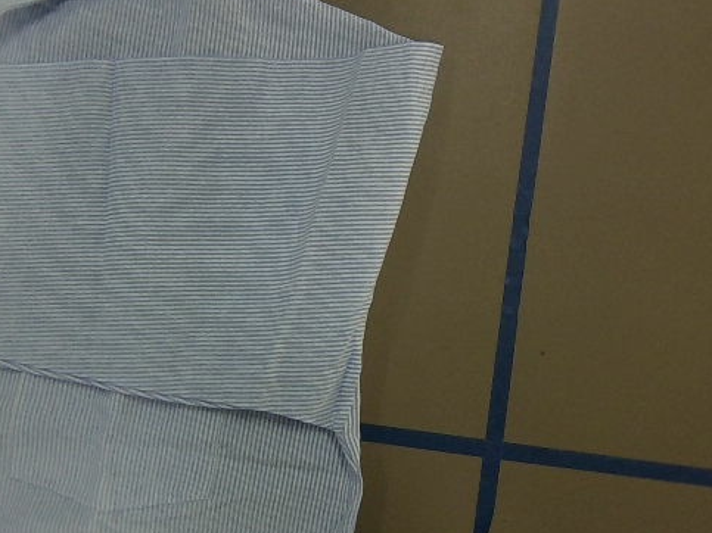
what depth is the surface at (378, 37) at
39.1 cm

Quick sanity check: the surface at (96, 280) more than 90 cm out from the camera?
nope

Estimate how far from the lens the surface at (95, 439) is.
36.8 cm

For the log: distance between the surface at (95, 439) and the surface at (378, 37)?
27.6 cm

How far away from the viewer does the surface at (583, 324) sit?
39.2 cm

